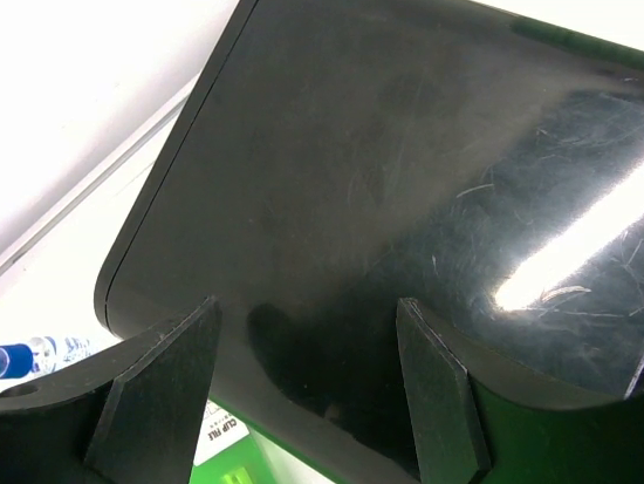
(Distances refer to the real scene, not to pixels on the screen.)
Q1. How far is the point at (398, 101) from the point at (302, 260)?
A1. It's about 6.7 centimeters.

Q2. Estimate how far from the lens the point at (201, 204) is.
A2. 17.7 centimeters.

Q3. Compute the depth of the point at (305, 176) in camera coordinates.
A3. 16.9 centimeters, roughly.

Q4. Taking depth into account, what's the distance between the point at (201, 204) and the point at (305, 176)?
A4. My estimate is 4.2 centimeters.

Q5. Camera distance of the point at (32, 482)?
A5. Close to 5.8 centimeters.

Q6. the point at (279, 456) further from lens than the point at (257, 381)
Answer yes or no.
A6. yes

